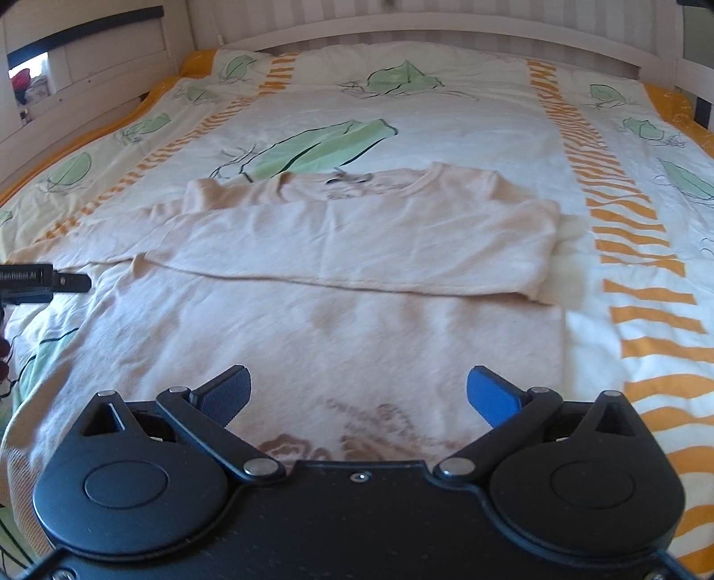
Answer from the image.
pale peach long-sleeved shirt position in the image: (338,321)
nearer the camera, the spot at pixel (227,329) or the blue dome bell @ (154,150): no blue dome bell in view
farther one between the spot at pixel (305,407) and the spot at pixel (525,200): the spot at pixel (525,200)
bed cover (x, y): (446,130)
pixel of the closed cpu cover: no closed cpu cover visible
